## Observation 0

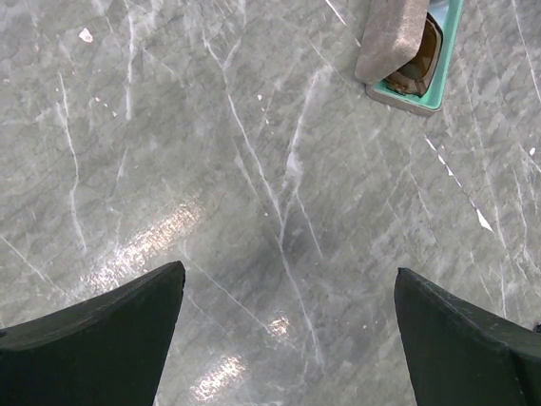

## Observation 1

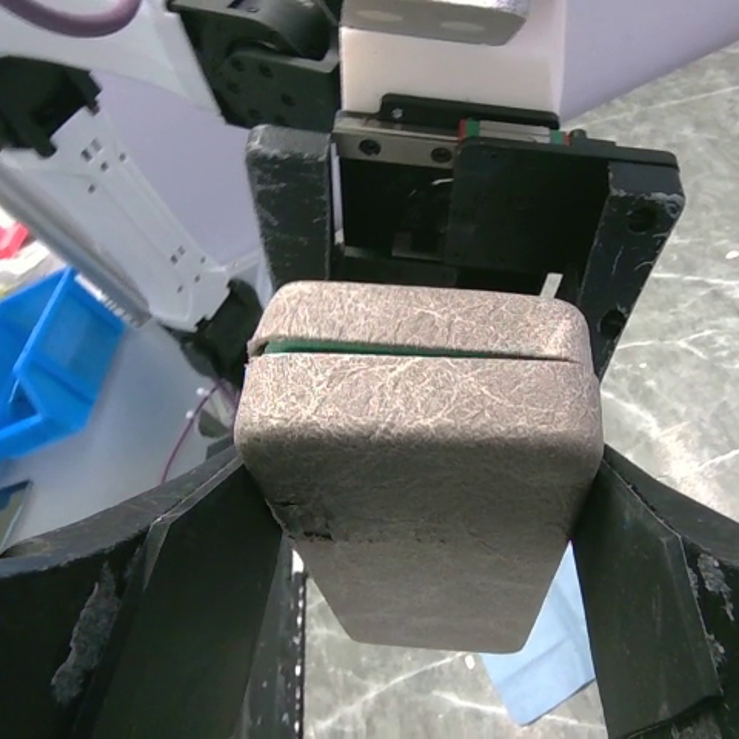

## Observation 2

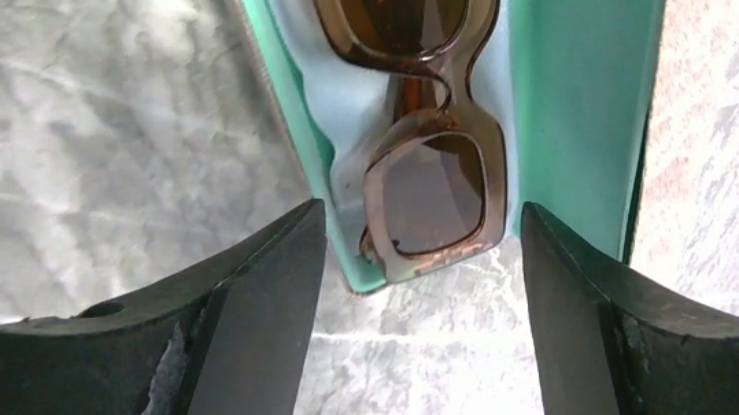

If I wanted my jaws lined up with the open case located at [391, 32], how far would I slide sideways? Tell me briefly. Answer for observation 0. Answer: Approximately 6.3 centimetres right.
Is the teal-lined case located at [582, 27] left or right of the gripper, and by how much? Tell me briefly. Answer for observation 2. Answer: It's 3.5 centimetres right.
